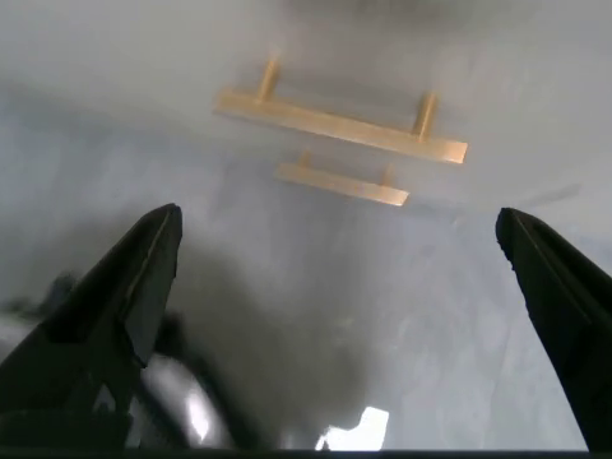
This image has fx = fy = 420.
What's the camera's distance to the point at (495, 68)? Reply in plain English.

The point at (495, 68) has a depth from the camera of 19.4 centimetres.

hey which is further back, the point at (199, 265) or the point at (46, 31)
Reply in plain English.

Between the point at (199, 265) and the point at (46, 31), the one lying at greater depth is the point at (199, 265).

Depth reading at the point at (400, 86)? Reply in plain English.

The camera is separated from the point at (400, 86) by 23.7 centimetres.

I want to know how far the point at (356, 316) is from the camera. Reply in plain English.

As far as I can tell, the point at (356, 316) is 64.3 centimetres from the camera.

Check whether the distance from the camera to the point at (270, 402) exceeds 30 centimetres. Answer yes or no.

Yes

